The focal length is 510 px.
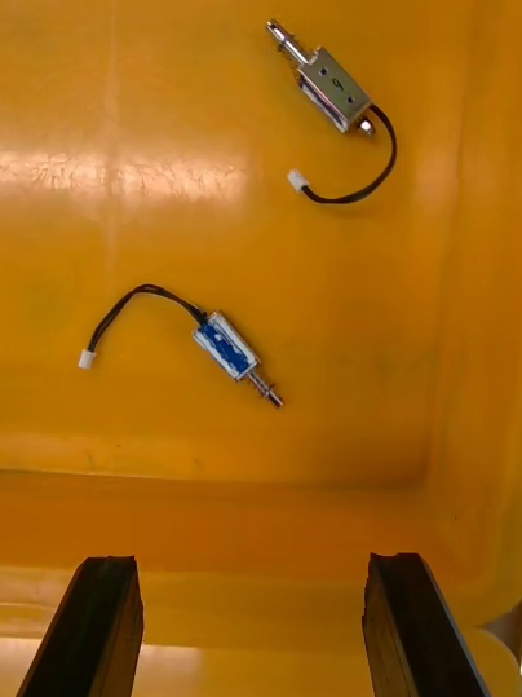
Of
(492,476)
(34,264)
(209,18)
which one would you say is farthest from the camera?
(34,264)

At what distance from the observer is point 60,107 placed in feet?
0.70

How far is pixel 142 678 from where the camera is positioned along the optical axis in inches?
10.47

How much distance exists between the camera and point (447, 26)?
206 mm

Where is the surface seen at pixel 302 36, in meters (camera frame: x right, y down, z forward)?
(0.018, -0.131, 0.207)

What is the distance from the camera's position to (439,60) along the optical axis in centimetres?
20.9

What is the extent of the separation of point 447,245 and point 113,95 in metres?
0.16

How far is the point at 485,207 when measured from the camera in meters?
0.20

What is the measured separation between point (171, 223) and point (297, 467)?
12.7 centimetres

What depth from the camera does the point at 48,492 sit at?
237 mm

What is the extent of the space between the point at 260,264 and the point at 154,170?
0.06m

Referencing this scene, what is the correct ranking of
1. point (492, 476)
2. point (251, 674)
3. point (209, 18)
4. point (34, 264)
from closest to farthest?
point (492, 476)
point (209, 18)
point (34, 264)
point (251, 674)

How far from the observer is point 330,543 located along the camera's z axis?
0.21 m

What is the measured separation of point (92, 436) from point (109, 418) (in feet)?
0.04

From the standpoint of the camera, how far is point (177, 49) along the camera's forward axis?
0.21 m

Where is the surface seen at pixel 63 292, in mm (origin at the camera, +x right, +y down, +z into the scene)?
(-89, -25, 228)

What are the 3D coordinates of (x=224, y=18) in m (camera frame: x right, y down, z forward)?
(-0.015, -0.138, 0.206)

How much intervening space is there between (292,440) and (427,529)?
0.227 ft

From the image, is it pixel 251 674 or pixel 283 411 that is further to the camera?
pixel 251 674

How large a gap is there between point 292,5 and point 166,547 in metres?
0.23

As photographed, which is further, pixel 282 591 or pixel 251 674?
pixel 251 674

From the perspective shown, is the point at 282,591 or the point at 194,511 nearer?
the point at 282,591

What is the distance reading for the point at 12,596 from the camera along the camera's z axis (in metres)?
0.19
